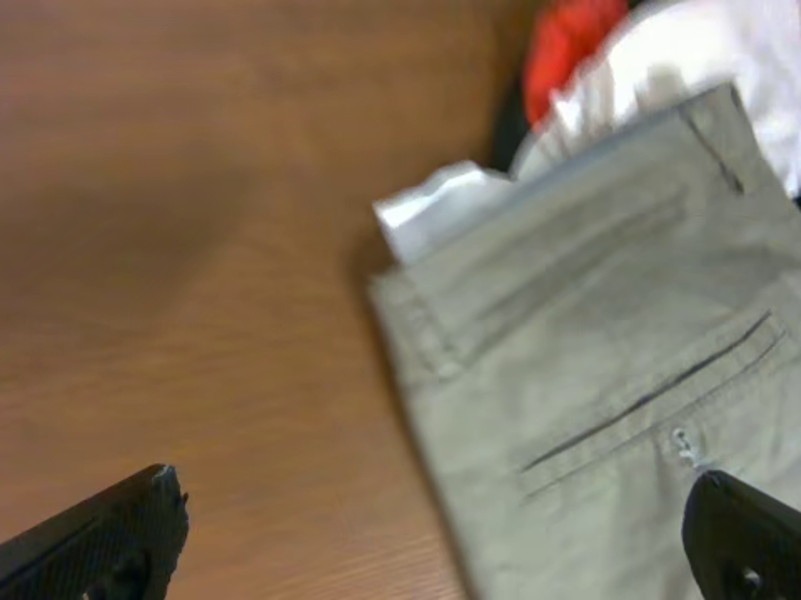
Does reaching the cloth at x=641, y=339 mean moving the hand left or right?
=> I'm going with right.
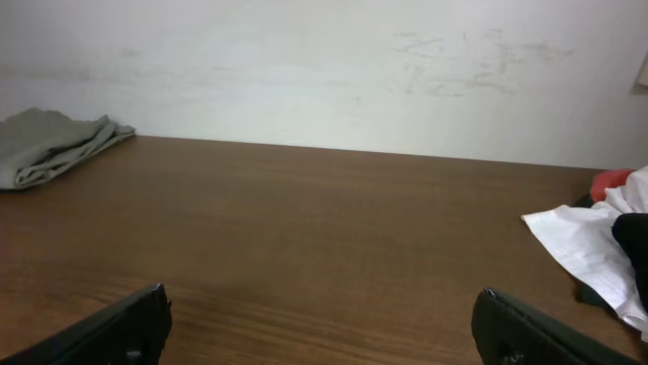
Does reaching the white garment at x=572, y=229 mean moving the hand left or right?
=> I'm going with right.
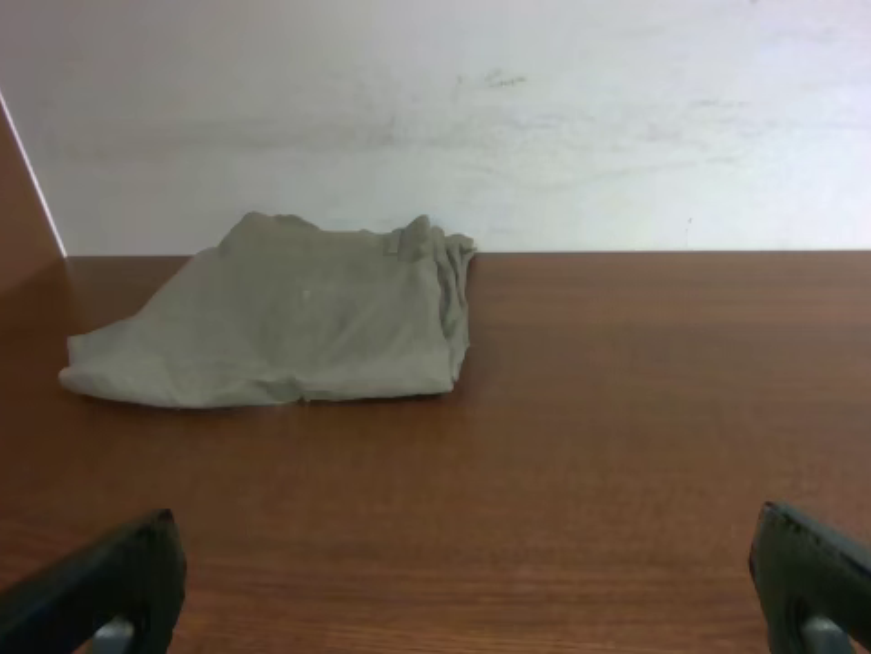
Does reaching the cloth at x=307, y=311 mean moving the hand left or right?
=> I'm going with left.
